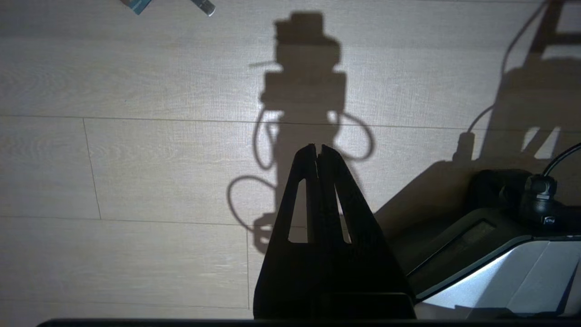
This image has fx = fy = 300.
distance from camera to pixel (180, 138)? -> 521mm
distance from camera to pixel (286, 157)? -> 528mm
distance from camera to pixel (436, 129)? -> 509mm
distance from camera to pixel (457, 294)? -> 308mm
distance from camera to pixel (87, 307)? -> 634mm
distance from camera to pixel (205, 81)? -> 493mm
